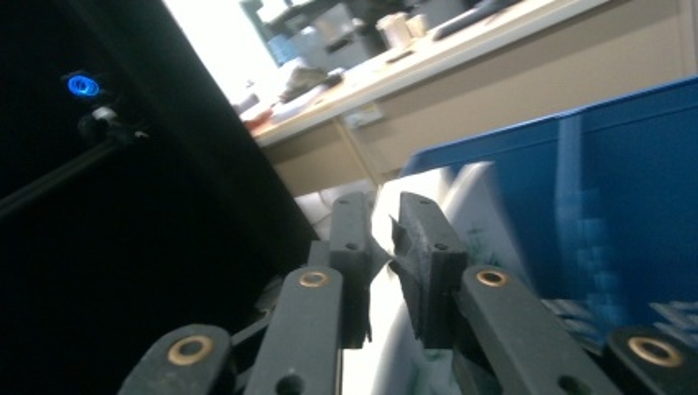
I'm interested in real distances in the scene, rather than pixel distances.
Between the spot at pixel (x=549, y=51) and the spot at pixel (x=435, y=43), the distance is 0.4 m.
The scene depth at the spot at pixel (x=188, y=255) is 1.4 m.
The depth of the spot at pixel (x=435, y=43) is 1.4 m.
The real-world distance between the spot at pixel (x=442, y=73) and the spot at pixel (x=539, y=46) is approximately 0.3 m.
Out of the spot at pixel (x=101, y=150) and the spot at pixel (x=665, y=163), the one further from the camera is the spot at pixel (x=101, y=150).
